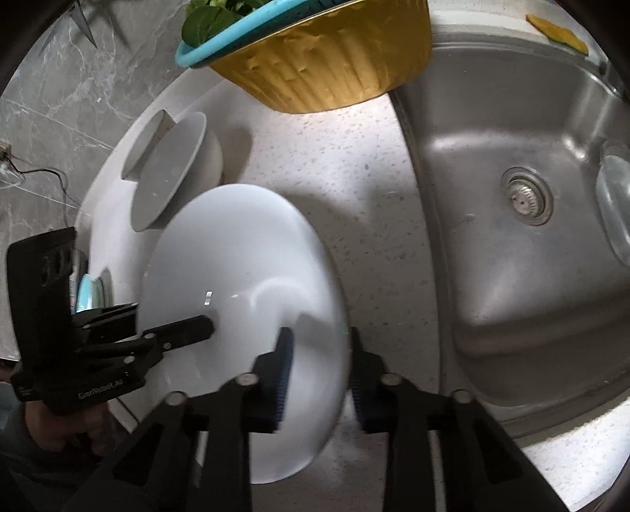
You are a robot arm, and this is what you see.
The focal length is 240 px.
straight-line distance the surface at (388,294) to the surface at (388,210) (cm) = 5.2
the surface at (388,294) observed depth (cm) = 13.4
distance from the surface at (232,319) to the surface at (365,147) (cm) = 16.4
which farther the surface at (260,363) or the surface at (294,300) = surface at (294,300)
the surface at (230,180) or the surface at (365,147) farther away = surface at (230,180)
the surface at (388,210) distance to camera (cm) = 14.3
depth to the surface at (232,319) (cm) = 17.4
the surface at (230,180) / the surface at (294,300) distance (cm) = 14.7
